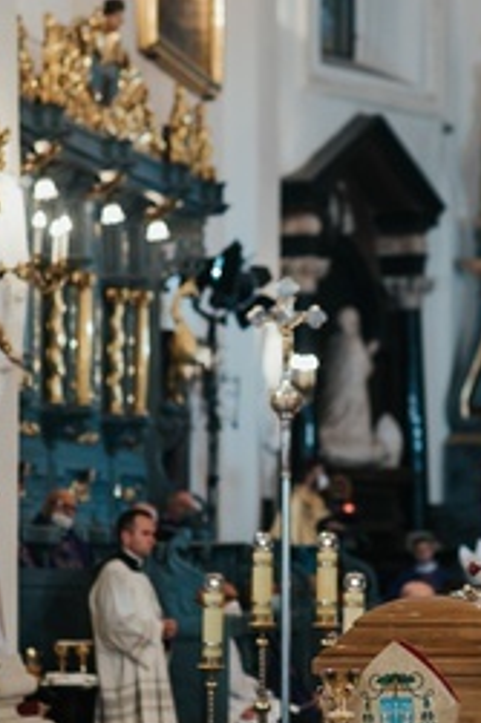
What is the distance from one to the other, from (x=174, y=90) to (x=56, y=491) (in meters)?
4.76

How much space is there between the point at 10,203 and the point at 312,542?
6.66 m

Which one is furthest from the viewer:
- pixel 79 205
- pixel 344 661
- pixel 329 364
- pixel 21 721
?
pixel 329 364

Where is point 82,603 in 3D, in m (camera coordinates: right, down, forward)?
(-0.90, 1.37, 19.13)

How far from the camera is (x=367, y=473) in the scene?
28.9 m

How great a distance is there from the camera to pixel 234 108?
2577cm

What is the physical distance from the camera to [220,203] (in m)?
24.2

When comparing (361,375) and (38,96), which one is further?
(361,375)

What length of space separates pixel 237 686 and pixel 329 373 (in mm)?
9825

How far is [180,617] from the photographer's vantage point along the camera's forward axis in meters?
19.2

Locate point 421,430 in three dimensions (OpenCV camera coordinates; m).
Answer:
(1.58, 0.60, 29.30)

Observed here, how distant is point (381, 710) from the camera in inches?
358

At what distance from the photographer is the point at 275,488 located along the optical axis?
85.9ft

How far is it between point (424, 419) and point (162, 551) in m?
10.3

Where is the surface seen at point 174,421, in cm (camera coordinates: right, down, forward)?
(-45, 41, 2274)

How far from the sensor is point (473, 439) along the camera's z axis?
98.9 ft

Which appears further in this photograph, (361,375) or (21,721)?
(361,375)

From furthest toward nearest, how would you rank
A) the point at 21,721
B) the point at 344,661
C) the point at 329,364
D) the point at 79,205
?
the point at 329,364 → the point at 79,205 → the point at 21,721 → the point at 344,661

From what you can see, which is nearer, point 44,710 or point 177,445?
point 44,710

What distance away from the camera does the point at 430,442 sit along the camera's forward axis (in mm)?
30048

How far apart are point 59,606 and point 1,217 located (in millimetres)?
2583

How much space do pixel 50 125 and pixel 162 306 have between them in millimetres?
3381

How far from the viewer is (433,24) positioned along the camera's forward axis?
30.9 meters
